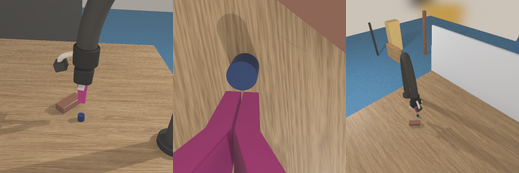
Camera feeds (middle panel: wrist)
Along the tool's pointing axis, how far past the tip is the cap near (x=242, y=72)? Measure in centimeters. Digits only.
4.7

